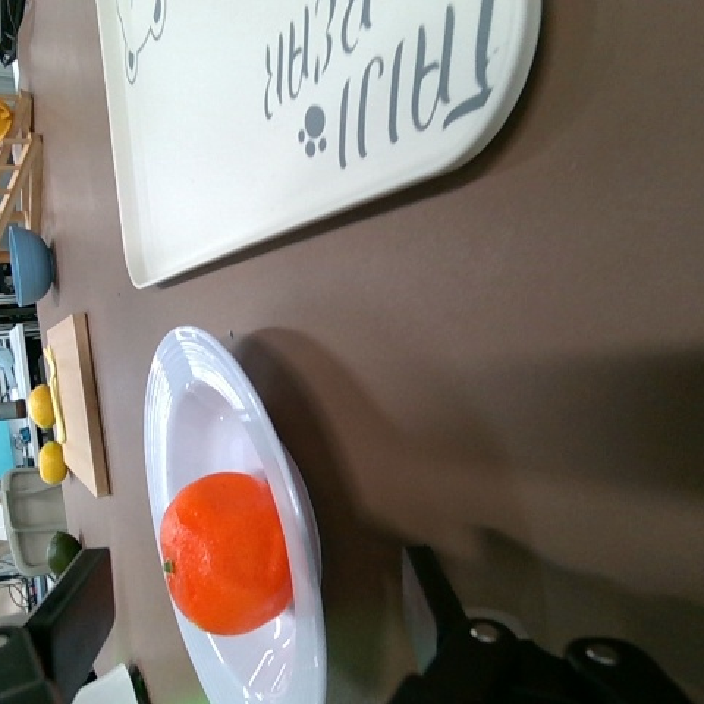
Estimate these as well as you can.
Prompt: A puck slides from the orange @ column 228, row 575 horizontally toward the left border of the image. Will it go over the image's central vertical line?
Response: no

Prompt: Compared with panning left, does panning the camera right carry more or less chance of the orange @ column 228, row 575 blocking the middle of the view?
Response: less

